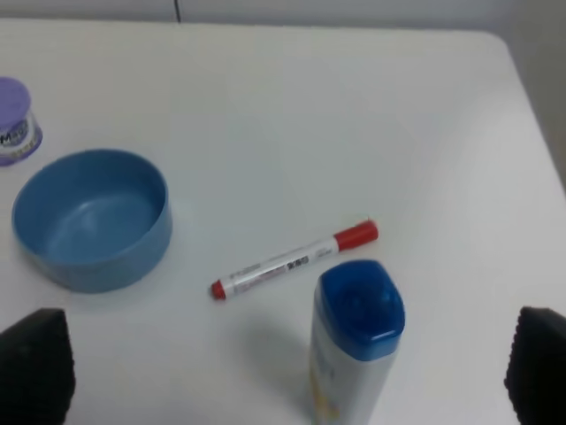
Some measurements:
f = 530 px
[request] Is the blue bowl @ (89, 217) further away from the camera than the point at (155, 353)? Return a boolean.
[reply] True
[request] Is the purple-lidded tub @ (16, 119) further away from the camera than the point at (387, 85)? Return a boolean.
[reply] False
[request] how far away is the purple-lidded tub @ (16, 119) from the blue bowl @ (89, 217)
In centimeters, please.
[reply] About 10.8 centimeters
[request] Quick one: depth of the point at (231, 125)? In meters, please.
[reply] About 0.525 meters
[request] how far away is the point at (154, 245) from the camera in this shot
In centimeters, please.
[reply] About 38.9 centimeters
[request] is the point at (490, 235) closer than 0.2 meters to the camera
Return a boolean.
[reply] False
